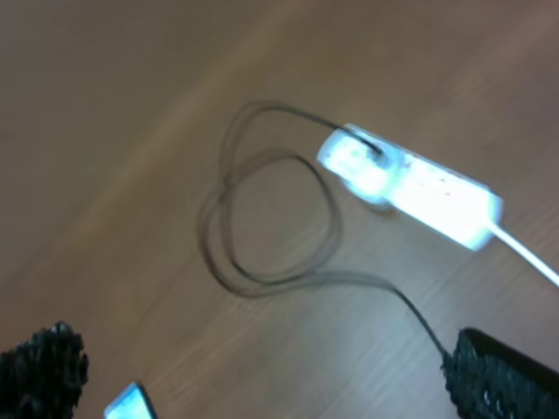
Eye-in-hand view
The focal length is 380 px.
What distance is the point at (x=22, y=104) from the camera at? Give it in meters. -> 0.556
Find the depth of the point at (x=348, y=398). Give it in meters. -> 0.419
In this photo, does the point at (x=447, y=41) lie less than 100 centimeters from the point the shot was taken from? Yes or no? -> yes
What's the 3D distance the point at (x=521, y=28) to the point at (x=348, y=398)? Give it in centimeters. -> 48.3
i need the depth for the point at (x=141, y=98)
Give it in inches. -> 25.8
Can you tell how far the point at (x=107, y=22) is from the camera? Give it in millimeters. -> 548
